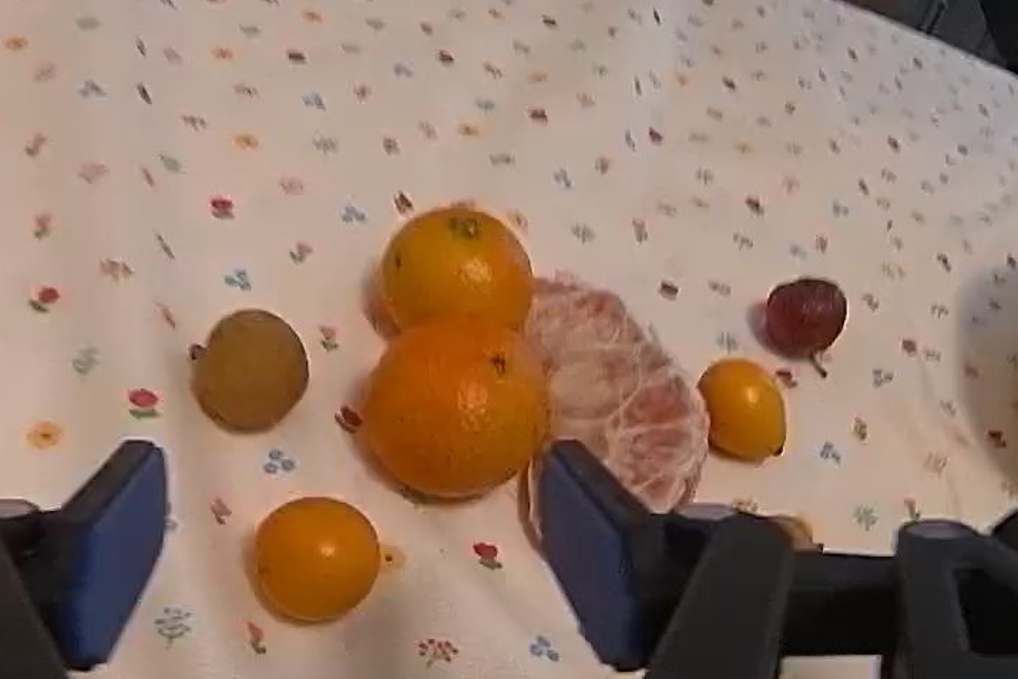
Is the small orange fruit at <459, 402> the wrong answer to 'which is more to the right in this image, the small orange fruit at <459, 402> or the kiwi?'
Answer: no
After mirroring the image horizontally, which of the two has the larger x coordinate, the small orange fruit at <459, 402> or the kiwi?
Answer: the kiwi
